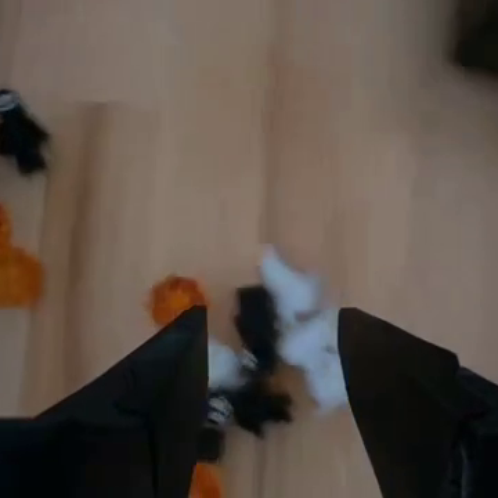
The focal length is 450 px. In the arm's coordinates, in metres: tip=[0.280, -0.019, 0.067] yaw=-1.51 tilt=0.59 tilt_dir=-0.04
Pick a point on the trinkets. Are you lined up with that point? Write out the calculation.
Trinkets: pixel (281, 325)
Going straight down, the gripper lands at: (260, 343)
Gap right in the image ≈ 0.008 m
Gap up in the image ≈ 0.007 m
Image right, in the arm's axes = (cos(yaw), sin(yaw)) = (cos(-1.51), sin(-1.51)) = (0.061, -0.998)
Image up, in the arm's axes = (-sin(yaw), cos(yaw)) = (0.998, 0.061)
Move = gap right * image right + gap up * image up = 0.008 * (0.061, -0.998) + 0.007 * (0.998, 0.061) = (0.007, -0.008) m
New position = tip + move = (0.280, -0.019) + (0.007, -0.008) = (0.287, -0.027) m
Length of the move = sqrt(0.007^2 + (-0.008)^2) = 0.011 m
Lined up (within 0.02 m)? 0.011 < 0.02, so yes
